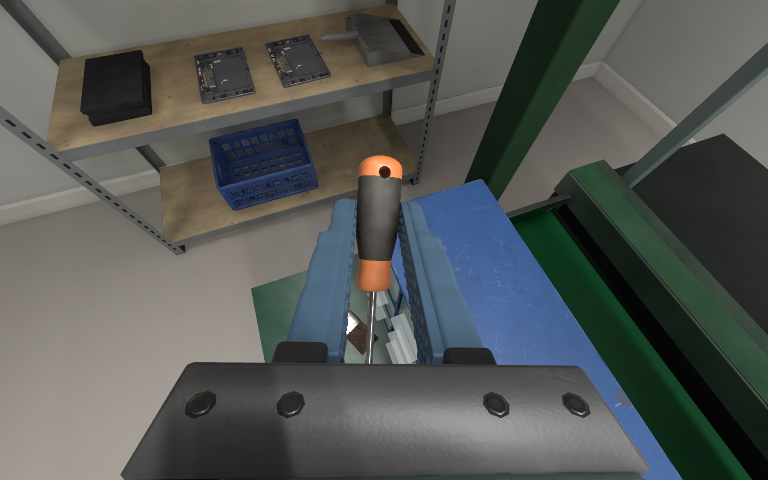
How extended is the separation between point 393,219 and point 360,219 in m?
0.017

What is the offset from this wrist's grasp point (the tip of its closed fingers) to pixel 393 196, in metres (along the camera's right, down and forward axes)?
(0.008, -0.008, -0.012)

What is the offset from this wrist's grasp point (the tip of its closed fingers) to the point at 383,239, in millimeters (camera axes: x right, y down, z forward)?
(3, 14, -11)

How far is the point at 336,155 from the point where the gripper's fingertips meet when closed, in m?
1.465

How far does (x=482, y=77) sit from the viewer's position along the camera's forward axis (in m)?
1.752

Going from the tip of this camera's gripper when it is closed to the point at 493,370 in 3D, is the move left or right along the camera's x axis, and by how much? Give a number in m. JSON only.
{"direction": "right", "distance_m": 0.026}

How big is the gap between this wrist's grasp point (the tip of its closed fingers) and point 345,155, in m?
1.460

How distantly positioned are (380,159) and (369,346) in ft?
0.326

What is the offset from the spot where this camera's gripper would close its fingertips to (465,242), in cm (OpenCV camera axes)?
(8.7, 1.7, 14.6)

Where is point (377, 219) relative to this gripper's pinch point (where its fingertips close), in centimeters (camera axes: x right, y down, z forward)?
(0.0, 0.4, -1.3)

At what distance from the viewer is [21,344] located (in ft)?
3.897

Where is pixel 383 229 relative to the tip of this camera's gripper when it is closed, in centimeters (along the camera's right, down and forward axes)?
(0.3, 0.9, -1.2)

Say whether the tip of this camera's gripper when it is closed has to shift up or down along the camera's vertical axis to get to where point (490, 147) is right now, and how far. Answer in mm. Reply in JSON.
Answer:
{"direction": "up", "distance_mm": 86}

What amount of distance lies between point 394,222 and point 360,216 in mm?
18

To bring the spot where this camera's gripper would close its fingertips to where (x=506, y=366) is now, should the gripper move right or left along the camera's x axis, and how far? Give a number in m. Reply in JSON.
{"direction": "right", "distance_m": 0.029}

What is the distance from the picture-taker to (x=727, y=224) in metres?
0.623

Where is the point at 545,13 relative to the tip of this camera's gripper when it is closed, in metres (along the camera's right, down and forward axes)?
(0.120, -0.149, 0.053)

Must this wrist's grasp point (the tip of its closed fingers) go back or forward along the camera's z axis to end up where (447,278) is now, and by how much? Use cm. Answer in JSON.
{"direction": "back", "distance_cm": 6.2}

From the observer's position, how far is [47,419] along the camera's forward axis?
107.5cm

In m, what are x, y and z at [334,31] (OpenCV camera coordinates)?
(-0.183, -0.772, 1.134)
